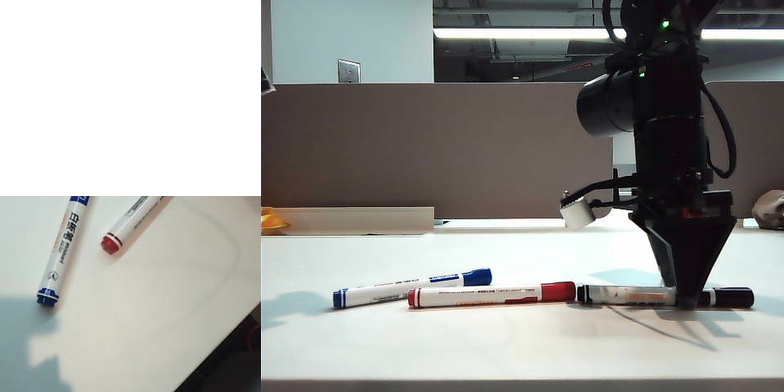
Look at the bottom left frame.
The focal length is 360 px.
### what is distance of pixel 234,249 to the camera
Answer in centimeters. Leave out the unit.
30.3

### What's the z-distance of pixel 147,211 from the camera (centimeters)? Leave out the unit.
28.0

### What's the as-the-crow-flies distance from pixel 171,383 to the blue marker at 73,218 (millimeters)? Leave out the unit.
146

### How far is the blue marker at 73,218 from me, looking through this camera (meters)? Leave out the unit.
0.268

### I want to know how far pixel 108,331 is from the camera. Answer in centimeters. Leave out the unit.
27.5

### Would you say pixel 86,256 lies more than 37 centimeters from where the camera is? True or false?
false

